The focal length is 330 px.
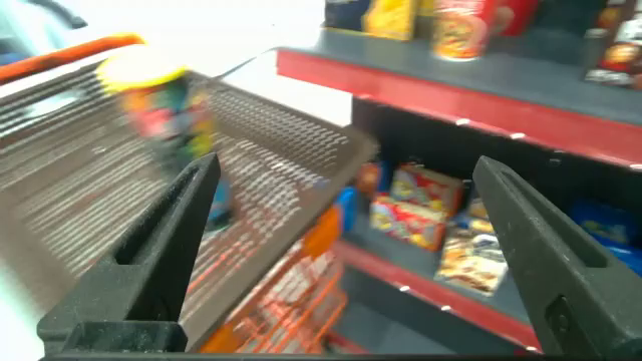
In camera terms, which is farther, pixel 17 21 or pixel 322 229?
pixel 17 21

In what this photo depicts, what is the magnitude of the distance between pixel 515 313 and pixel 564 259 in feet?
2.004

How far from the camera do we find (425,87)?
41.6cm

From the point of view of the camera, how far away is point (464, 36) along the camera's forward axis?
0.431m

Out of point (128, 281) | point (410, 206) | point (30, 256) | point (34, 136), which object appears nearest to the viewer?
point (128, 281)

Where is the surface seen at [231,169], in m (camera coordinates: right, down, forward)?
(-0.133, -0.020, 0.469)

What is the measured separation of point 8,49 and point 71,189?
119.5cm

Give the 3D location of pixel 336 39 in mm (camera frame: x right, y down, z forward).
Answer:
(18, -219, 499)

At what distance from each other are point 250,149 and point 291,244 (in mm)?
218

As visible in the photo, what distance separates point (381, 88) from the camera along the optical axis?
1.458 feet

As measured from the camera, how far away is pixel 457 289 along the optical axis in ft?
2.070

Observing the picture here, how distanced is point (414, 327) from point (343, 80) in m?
0.781

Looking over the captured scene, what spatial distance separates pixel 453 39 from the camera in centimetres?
43.5

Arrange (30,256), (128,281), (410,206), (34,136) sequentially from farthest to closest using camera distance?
(410,206), (34,136), (30,256), (128,281)

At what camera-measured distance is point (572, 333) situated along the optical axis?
76 mm

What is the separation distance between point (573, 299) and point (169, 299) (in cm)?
9.7

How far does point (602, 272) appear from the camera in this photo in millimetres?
76

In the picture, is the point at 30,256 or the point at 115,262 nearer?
the point at 115,262

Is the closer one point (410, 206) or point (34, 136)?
point (34, 136)

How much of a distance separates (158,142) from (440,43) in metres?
0.376

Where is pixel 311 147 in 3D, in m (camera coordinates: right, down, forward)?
(-0.018, -0.048, 0.441)

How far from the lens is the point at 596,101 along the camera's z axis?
0.377 metres

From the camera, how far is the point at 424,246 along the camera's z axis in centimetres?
70.2
